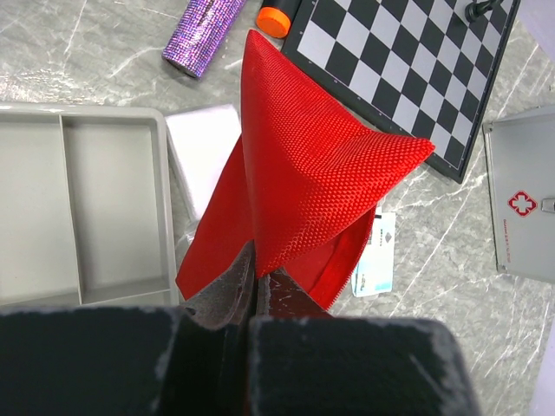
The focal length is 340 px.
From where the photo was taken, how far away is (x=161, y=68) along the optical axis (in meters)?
0.30

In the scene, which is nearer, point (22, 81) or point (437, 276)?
point (22, 81)

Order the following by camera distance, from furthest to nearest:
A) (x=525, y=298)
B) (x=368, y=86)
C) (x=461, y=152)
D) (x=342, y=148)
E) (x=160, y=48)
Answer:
(x=525, y=298) > (x=461, y=152) > (x=368, y=86) > (x=160, y=48) > (x=342, y=148)

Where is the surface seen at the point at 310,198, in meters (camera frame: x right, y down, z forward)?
(0.011, -0.003, 0.104)

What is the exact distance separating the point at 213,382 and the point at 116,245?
26.3 centimetres

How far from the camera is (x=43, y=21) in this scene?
0.26 meters

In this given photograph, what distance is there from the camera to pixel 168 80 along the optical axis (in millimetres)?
301

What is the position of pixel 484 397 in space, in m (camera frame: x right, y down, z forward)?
(0.361, 0.325, 0.583)

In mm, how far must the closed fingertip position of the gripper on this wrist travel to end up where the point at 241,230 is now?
21

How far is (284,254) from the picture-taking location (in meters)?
0.10

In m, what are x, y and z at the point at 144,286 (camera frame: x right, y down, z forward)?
(-0.113, 0.065, 0.289)

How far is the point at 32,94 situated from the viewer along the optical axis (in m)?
0.26

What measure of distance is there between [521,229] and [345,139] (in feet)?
1.74

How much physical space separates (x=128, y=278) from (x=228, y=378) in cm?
26.7

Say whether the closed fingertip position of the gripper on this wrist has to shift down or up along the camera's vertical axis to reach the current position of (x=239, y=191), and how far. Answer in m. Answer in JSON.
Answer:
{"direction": "up", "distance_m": 0.027}

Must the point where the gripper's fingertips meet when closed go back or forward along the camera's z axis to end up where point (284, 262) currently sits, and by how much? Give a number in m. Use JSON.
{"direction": "back", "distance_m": 0.042}

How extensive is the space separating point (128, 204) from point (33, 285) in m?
0.09

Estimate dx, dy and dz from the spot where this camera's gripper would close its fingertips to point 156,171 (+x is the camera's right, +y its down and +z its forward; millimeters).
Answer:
(-96, -51, 139)

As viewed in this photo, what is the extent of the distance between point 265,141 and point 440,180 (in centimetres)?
42.9

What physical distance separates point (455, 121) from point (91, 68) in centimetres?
43.3

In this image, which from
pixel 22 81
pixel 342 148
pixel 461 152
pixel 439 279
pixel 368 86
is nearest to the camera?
pixel 342 148

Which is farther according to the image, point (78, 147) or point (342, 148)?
point (78, 147)

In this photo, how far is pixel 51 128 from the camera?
26.0cm

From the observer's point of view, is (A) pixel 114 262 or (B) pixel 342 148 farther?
(A) pixel 114 262

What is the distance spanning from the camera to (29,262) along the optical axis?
0.26m

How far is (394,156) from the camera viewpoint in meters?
0.10

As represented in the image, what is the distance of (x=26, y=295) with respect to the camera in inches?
10.05
